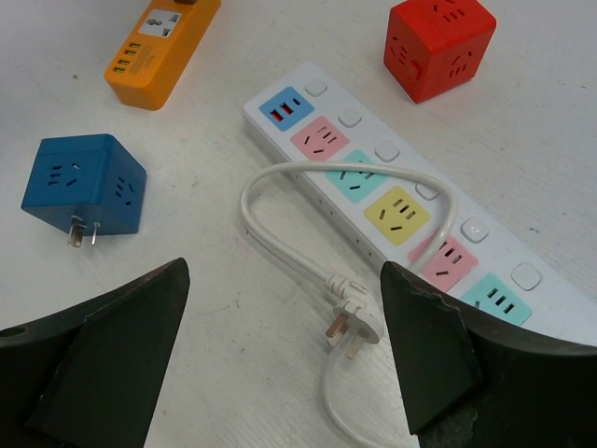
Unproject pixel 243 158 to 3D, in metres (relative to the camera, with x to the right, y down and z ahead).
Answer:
(-0.048, -0.062, 0.320)

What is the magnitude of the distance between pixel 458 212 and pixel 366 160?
7.5 centimetres

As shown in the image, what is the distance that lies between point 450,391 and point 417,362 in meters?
0.023

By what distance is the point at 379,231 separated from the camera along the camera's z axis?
25.0cm

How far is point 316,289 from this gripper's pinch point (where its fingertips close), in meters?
0.126

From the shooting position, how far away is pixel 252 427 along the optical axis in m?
0.240

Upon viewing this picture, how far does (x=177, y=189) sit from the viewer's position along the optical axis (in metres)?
0.315

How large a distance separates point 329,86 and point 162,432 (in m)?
0.287

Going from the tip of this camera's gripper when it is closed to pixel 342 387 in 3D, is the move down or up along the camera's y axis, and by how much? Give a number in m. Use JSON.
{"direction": "down", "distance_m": 0.089}

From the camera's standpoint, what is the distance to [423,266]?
0.236 m

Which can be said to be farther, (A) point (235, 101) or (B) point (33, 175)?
(A) point (235, 101)

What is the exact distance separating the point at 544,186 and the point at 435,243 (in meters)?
0.125

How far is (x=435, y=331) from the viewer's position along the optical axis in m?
0.092

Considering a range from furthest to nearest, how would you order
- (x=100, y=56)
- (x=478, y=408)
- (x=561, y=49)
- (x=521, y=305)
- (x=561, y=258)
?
(x=100, y=56) > (x=561, y=49) > (x=561, y=258) > (x=521, y=305) > (x=478, y=408)

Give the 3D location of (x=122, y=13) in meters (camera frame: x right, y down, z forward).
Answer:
(-0.200, -0.246, 0.411)

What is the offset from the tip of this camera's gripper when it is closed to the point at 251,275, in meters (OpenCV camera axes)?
(-0.030, 0.019, 0.130)

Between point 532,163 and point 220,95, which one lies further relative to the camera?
point 220,95

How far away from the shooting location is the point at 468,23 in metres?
0.273

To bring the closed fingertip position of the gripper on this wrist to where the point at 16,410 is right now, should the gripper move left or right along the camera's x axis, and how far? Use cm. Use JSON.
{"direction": "left", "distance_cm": 4.2}

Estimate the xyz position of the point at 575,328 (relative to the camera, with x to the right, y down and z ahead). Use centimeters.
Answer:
(16.4, 5.9, 21.5)

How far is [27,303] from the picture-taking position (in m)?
0.290

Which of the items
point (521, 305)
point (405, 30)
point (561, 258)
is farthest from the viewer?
point (405, 30)

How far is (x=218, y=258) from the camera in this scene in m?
0.288

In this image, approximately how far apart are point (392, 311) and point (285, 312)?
143mm

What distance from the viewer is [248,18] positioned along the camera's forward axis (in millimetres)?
386

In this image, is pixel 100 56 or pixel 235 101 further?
pixel 100 56
